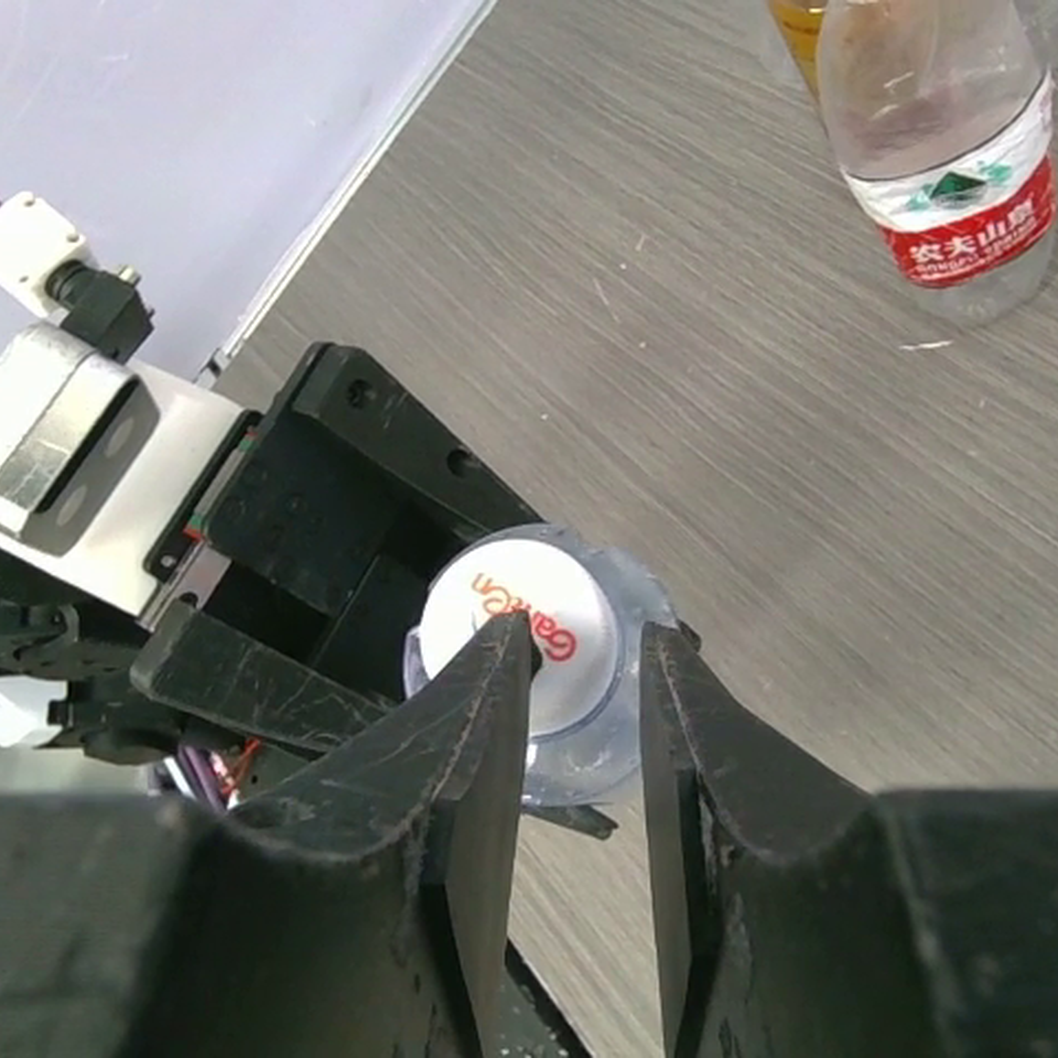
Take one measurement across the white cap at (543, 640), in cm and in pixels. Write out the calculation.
Physical size ~ 3.4 cm
Edges: (436, 578), (612, 680)
Size in pixels = sqrt((612 - 436)**2 + (680 - 578)**2) = 203 px
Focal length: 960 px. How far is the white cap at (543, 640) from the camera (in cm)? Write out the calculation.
Depth = focal length * physical size / size in pixels = 960 * 3.4 / 203 = 16.1 cm
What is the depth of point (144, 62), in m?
0.64
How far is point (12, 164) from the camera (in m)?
0.63
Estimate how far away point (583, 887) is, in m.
0.49
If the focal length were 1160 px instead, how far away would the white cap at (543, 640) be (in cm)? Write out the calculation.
Depth = focal length * physical size / size in pixels = 1160 * 3.4 / 203 = 19.4 cm
